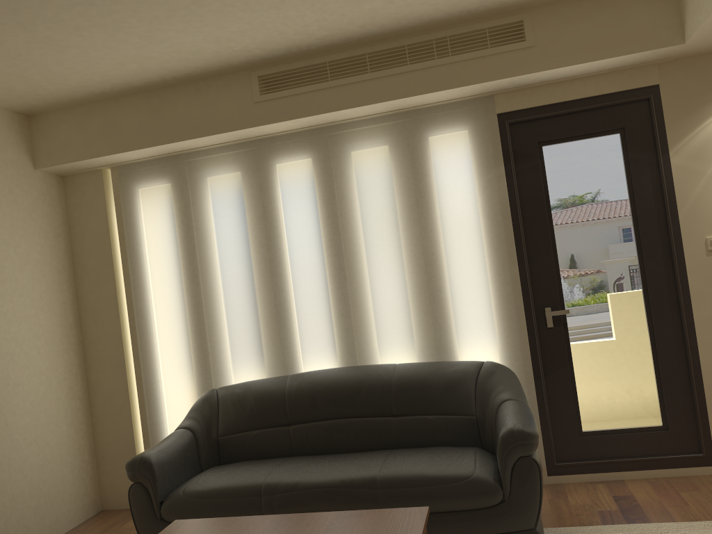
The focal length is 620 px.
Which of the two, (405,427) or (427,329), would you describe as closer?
(405,427)

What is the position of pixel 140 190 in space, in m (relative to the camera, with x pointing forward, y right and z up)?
(4.64, -1.62, 0.57)

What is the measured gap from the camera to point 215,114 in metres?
4.22

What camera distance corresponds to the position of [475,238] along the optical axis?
13.5ft

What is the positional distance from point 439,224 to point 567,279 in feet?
3.00

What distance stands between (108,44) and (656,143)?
3377mm

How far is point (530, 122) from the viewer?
4.09 metres

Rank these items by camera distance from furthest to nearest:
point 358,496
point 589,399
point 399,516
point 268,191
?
point 268,191 → point 589,399 → point 358,496 → point 399,516

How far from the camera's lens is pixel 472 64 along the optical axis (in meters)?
3.85

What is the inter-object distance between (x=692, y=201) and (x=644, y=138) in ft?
1.62

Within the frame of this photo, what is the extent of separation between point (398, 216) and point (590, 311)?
4.63 ft

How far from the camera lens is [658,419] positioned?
3.95 metres

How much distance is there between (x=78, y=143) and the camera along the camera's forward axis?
4439 mm

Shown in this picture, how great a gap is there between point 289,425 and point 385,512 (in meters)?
1.45

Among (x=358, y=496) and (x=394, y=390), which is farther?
(x=394, y=390)

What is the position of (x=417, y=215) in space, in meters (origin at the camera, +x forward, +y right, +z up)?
(4.21, 0.42, 0.35)

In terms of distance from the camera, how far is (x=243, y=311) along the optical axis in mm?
4470

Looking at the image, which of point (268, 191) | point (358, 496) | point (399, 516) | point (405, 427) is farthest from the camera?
point (268, 191)

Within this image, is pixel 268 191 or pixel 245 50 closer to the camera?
pixel 245 50

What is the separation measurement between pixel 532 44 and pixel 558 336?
186cm

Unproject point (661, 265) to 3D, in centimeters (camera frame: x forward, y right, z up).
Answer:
(392, 194, 1)

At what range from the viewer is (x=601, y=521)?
337 centimetres

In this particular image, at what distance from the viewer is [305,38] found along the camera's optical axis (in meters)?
3.80
